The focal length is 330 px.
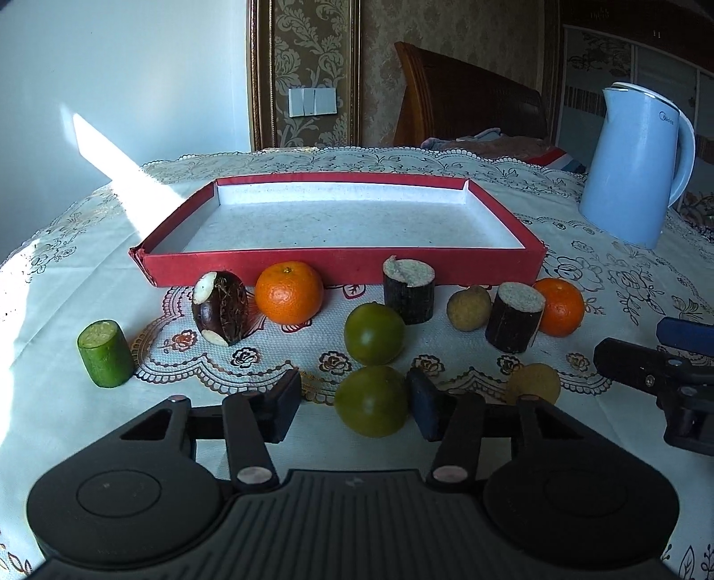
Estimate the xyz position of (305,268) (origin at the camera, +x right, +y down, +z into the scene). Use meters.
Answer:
(-0.030, -0.018, 0.205)

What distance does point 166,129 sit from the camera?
711 mm

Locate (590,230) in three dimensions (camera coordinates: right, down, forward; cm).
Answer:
(32.0, -9.0, 36.2)

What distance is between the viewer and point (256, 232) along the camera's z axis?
12.47 inches

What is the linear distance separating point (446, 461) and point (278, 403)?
6.3 centimetres

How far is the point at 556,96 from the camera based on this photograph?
2298 millimetres

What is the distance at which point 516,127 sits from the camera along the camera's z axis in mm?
1726

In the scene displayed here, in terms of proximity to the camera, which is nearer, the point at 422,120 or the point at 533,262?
the point at 533,262

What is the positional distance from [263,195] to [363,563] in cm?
39.2

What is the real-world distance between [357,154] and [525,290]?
0.501 meters

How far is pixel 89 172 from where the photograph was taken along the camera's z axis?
61.7 cm

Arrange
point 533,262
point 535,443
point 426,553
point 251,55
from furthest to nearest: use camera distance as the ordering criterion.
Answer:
point 251,55, point 533,262, point 535,443, point 426,553

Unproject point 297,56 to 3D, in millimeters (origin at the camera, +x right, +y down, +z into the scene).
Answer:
(-162, -700, 780)

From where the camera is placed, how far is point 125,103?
23.50 inches

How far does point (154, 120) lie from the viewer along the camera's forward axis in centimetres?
67.5

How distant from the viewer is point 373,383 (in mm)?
139

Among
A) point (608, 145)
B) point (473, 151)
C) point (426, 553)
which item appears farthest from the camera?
point (473, 151)

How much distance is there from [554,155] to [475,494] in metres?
1.994

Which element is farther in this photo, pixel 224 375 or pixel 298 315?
pixel 298 315

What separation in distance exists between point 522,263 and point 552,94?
10.407ft

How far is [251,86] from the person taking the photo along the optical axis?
0.735 m

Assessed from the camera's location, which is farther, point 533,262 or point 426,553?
point 533,262

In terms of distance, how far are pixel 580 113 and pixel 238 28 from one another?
3.439 m
